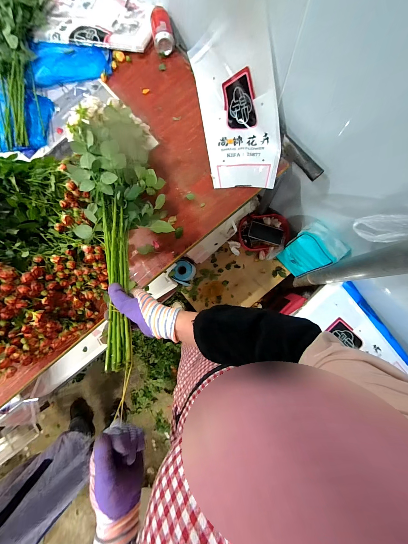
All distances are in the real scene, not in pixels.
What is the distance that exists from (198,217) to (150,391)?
41.79 inches

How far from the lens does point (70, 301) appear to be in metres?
0.524

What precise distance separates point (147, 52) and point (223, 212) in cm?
55.2

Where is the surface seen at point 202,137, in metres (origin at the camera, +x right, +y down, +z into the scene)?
(-0.006, -0.404, 0.612)

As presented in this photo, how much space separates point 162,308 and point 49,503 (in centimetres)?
83.5

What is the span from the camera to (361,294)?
732mm

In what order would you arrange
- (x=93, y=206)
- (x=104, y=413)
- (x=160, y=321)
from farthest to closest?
(x=104, y=413), (x=93, y=206), (x=160, y=321)

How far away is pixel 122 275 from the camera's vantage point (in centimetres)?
37.9

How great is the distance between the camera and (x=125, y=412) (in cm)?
113.7

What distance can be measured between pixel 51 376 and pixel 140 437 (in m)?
0.883

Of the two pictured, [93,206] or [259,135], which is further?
[259,135]

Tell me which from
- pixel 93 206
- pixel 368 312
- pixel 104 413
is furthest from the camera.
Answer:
pixel 104 413

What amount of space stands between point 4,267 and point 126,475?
0.410 meters

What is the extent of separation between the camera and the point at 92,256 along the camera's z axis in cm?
52.9

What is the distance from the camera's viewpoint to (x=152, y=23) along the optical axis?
576 millimetres

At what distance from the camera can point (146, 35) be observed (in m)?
0.606

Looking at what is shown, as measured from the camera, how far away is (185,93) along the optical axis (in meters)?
0.621

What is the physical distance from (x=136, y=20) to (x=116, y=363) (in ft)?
3.109

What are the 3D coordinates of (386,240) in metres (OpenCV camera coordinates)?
(0.374, -0.065, 0.416)

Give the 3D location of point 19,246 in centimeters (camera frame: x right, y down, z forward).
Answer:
(-42.1, -5.8, 46.3)

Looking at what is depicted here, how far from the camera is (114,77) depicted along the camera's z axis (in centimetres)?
63.3

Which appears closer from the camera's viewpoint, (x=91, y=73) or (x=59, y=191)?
(x=59, y=191)

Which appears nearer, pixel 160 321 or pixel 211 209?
pixel 160 321
